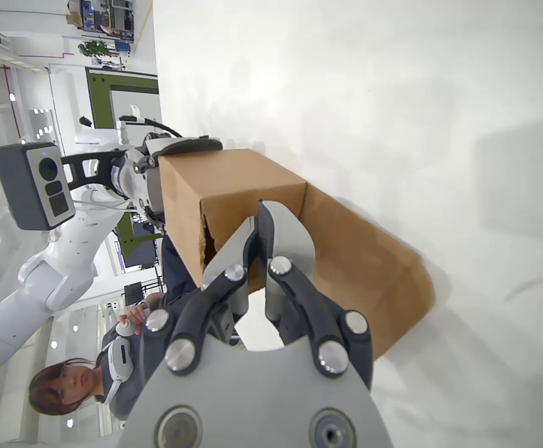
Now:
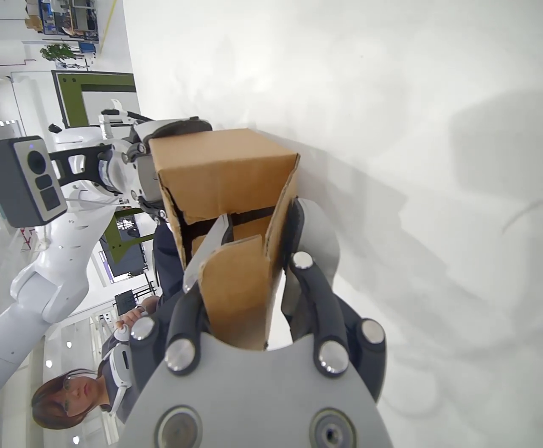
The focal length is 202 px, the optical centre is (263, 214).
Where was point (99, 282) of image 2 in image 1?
[111, 271]
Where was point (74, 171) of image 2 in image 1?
[86, 174]
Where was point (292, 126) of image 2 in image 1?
[299, 151]
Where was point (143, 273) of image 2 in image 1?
[153, 267]
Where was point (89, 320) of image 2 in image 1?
[97, 307]
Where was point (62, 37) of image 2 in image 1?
[99, 35]
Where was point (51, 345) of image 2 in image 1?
[59, 327]
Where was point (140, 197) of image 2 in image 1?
[146, 207]
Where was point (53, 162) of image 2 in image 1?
[66, 166]
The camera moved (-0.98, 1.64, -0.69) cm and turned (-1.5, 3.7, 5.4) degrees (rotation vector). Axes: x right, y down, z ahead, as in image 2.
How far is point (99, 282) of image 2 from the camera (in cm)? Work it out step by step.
Same point in image 1: (111, 271)
Lens distortion: too large to triangulate
Estimated depth ~ 524.5 cm
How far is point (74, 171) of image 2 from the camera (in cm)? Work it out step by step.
Same point in image 1: (86, 174)
Lens distortion: too large to triangulate
Estimated depth ~ 20.8 cm
